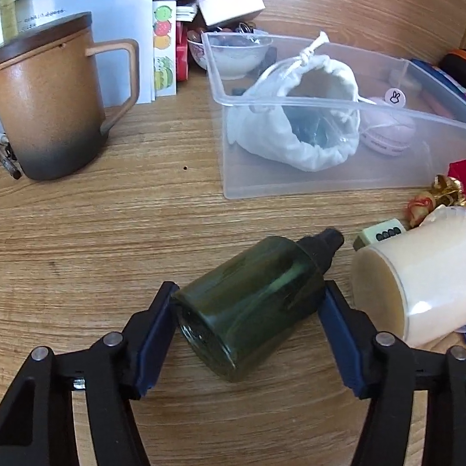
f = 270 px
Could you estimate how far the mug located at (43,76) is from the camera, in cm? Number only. 10.9
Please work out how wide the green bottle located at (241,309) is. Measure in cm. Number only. 3.6
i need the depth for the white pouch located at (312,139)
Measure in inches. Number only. 5.7
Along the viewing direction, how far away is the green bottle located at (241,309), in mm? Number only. 84
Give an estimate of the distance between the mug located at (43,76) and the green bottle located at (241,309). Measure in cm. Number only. 17.2
